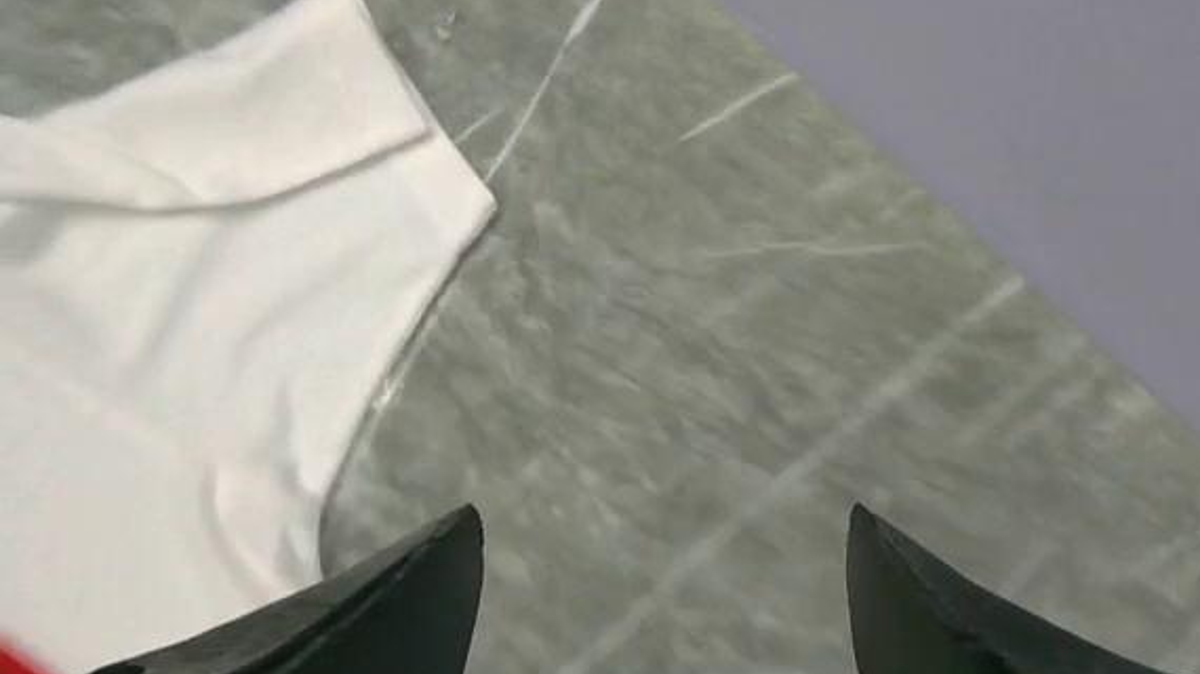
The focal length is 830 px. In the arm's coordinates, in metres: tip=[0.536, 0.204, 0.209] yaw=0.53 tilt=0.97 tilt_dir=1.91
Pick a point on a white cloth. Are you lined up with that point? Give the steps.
White cloth: at (232, 230)
Going straight down, the gripper lands at: (548, 503)
Offset right in the image ~ -0.123 m
Offset up in the image ~ 0.105 m
Image right, in the arm's axes = (cos(yaw), sin(yaw)) = (cos(0.53), sin(0.53)) = (0.863, 0.506)
Image up, in the arm's axes = (-sin(yaw), cos(yaw)) = (-0.506, 0.863)
Move = offset right * image right + offset up * image up = -0.123 * (0.863, 0.506) + 0.105 * (-0.506, 0.863) = (-0.159, 0.028) m
Target = tip + move = (0.536, 0.204) + (-0.159, 0.028) = (0.377, 0.232) m
Distance to move = sqrt((-0.159)**2 + 0.028**2) = 0.161 m
Lined up (within 0.02 m)? 0.161 >= 0.02, so no
